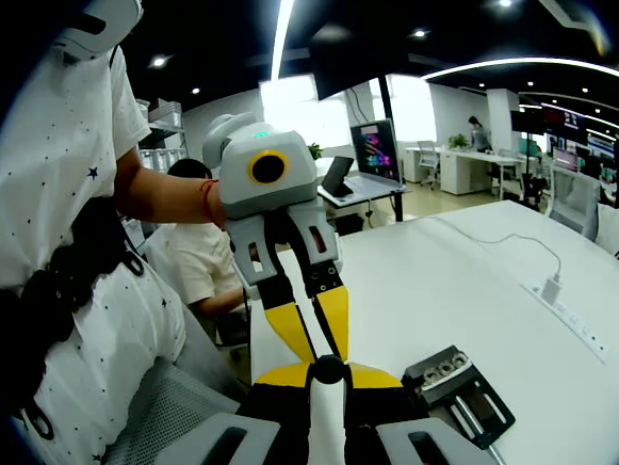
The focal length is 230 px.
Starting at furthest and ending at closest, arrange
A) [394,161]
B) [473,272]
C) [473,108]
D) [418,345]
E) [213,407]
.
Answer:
[473,108]
[394,161]
[473,272]
[418,345]
[213,407]

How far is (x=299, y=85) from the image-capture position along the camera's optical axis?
3659 millimetres

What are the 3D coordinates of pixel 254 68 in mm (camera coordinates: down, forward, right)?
(-2881, 3115, -995)

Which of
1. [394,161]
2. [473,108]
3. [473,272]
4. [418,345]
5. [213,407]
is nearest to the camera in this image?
[213,407]

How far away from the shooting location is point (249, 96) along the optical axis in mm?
3604

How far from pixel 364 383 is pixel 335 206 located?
2.157 ft

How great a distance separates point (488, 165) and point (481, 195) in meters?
0.60

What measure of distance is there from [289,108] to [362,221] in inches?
118.33

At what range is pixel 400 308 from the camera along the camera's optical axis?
0.37 m

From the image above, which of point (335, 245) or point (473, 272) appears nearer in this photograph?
point (335, 245)

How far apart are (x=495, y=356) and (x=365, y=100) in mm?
4608

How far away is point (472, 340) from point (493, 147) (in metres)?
5.25

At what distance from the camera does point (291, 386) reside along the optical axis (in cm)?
7.1

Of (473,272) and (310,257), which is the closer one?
(310,257)

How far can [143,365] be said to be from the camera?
0.14 m

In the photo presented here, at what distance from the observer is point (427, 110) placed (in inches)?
155.03

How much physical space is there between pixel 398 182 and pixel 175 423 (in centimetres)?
83.2

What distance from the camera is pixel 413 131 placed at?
4.08 metres

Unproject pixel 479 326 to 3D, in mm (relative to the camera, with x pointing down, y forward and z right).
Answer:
(153, 279, 289)

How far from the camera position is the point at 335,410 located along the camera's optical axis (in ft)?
0.73

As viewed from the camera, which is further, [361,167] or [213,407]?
[361,167]

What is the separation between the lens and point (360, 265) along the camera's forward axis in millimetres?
533

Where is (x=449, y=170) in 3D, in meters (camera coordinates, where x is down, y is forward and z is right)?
(-1.051, 3.014, 2.181)
